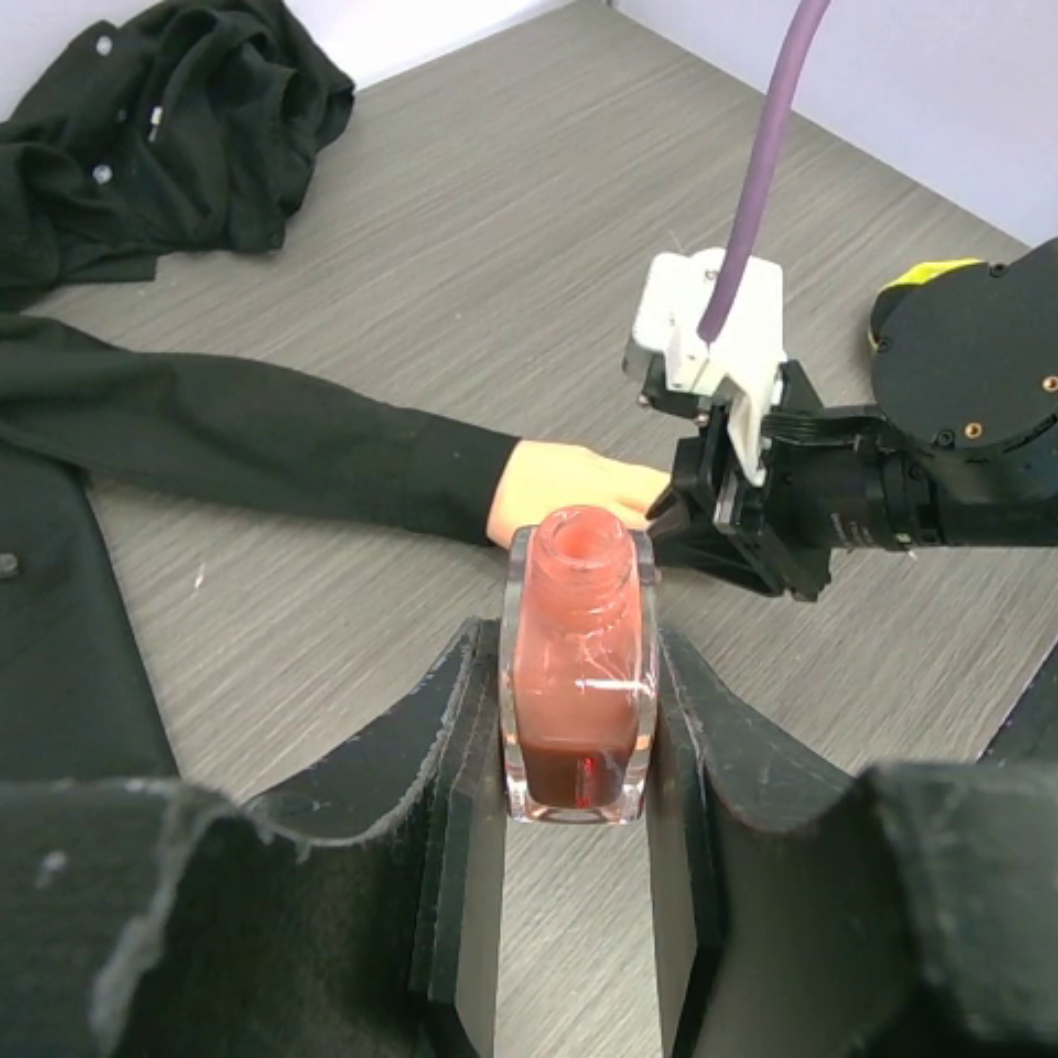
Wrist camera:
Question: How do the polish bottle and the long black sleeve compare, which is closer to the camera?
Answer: The polish bottle

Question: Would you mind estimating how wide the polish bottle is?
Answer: Around 2.0cm

